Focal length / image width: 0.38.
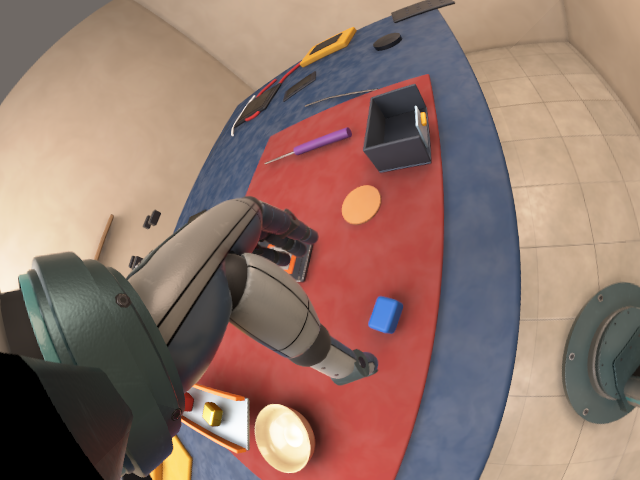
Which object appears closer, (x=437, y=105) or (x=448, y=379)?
(x=448, y=379)

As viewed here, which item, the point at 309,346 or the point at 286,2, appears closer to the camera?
the point at 309,346

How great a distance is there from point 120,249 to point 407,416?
6.123 ft

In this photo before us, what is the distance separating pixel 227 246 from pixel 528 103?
5.596 ft

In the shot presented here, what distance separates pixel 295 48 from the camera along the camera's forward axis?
5.556 ft

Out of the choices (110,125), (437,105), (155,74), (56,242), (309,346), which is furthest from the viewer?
(155,74)

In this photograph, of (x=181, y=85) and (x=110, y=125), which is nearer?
(x=110, y=125)

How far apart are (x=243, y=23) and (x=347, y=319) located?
2432 millimetres

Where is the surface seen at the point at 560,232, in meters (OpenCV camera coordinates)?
(1.009, -0.031, 0.652)

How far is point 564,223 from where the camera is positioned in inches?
25.46

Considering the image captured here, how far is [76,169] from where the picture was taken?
3.299ft

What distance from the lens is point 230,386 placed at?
39.8cm

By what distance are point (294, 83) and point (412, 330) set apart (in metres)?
1.008

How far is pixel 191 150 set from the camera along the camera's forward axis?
68.83 inches

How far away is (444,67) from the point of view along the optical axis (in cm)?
38.8

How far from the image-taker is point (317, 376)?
30.2 centimetres

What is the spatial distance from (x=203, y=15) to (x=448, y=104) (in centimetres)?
242.8

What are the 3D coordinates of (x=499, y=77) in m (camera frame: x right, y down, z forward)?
(1.227, -1.110, 1.055)

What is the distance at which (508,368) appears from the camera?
17.3 cm

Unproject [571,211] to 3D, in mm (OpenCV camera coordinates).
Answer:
(1091, -124, 632)

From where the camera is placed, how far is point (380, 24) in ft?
2.246

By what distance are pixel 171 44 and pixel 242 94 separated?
967 mm

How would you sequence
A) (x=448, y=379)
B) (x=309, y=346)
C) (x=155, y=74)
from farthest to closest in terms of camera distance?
(x=155, y=74) > (x=448, y=379) > (x=309, y=346)
